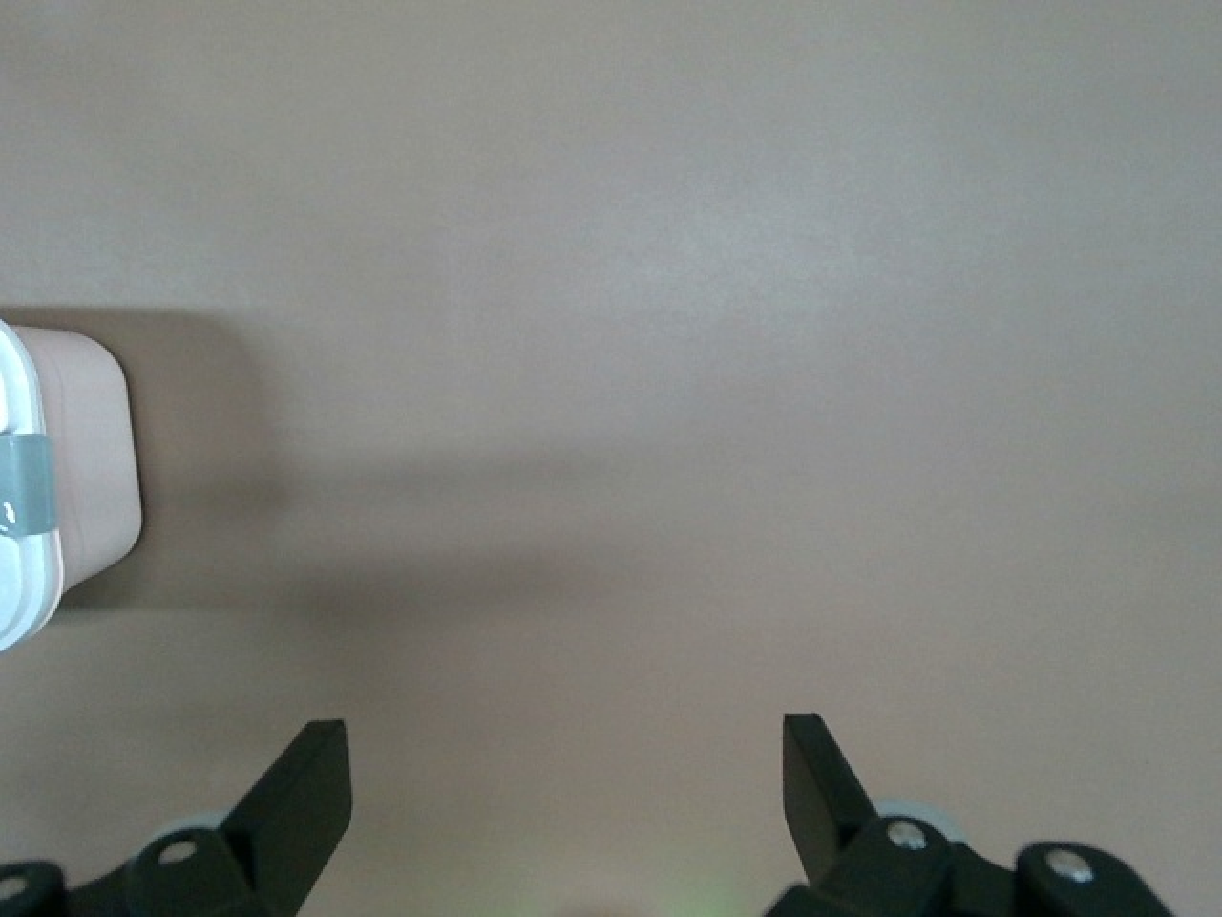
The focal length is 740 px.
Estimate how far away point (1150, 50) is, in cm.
55.4
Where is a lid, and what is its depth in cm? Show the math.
Pixel: (31, 564)
Edge pixels: (31, 360), (31, 633)
Span in the image = 633 - 360 = 273 px
Physical span ≈ 16.3 cm
Depth = focal length * physical span / span in the image = 740 * 16.3 / 273 = 44.2 cm
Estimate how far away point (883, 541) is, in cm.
62.0
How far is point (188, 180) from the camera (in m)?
0.578
